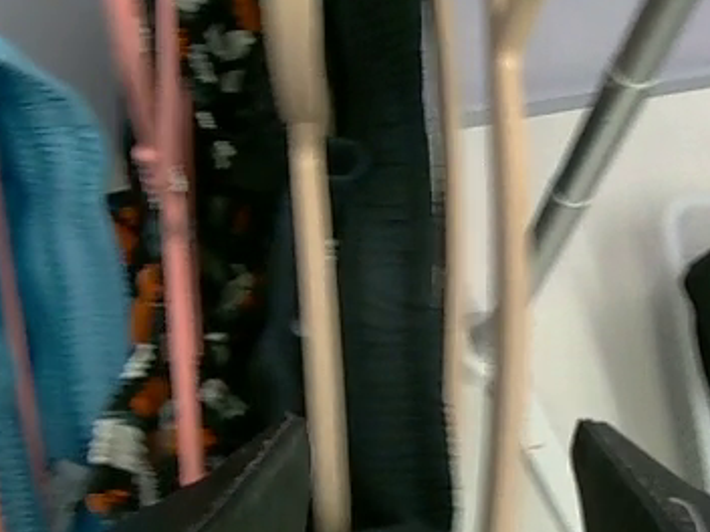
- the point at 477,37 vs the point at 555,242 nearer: point at 555,242
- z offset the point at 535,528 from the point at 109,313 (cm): 22.5
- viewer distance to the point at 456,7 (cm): 63.7
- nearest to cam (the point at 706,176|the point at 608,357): point at 608,357
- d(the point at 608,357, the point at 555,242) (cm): 24.1
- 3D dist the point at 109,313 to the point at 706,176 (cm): 62.5
